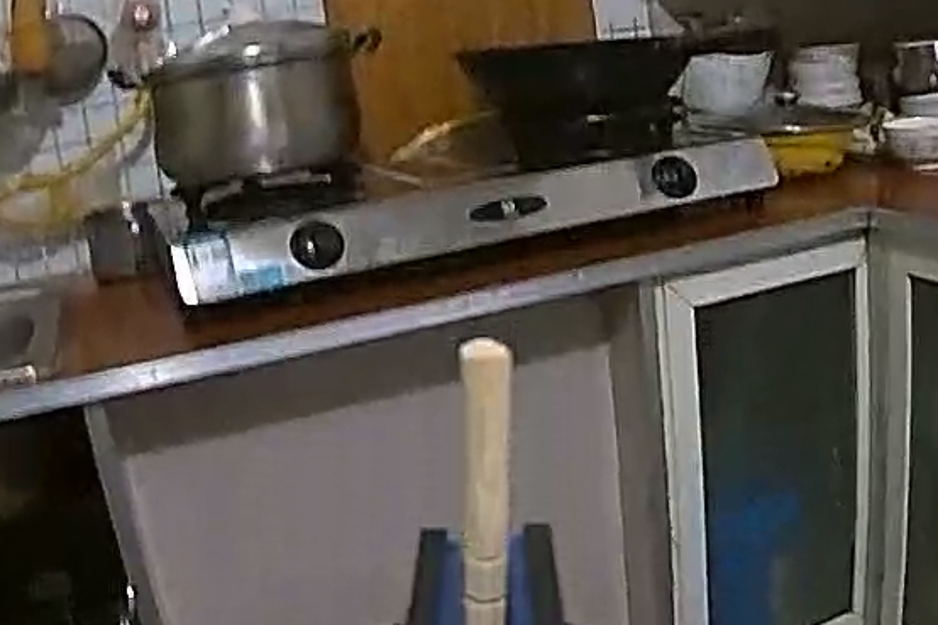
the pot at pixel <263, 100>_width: 22.9 cm
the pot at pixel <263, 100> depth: 110.8 cm
